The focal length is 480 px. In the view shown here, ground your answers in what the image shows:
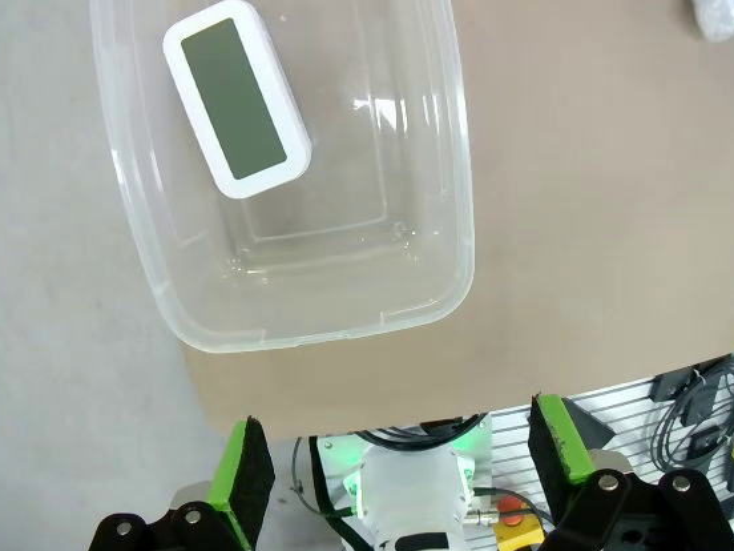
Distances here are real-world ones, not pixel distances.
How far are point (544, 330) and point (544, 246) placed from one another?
83 mm

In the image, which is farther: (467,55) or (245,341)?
(467,55)

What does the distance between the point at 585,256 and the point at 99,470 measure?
6.082ft

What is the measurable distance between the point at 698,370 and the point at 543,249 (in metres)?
0.46

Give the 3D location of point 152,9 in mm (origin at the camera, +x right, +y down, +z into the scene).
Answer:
(-156, -193, 289)

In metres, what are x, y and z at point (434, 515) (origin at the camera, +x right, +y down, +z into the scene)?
(0.077, 0.276, 0.503)

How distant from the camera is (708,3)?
28.7cm

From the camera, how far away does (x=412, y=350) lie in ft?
1.41

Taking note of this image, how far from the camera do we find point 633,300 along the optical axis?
1.388ft

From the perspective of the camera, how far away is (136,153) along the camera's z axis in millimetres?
271

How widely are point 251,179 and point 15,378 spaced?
66.28 inches

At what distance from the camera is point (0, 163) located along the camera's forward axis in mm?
1129

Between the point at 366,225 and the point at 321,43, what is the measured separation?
0.15 metres

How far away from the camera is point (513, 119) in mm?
362

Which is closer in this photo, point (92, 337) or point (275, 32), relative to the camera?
point (275, 32)

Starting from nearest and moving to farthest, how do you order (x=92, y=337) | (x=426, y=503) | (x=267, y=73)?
(x=267, y=73), (x=426, y=503), (x=92, y=337)

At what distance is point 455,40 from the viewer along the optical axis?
0.25 metres

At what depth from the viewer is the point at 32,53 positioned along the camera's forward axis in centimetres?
101.7

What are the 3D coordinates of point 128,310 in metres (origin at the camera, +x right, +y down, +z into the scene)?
(-0.717, 0.104, 1.324)

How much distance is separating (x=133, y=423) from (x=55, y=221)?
2.402 feet

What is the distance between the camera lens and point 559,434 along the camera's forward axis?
0.11 m

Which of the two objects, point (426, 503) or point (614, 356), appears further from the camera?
point (426, 503)

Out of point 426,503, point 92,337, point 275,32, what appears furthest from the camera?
point 92,337
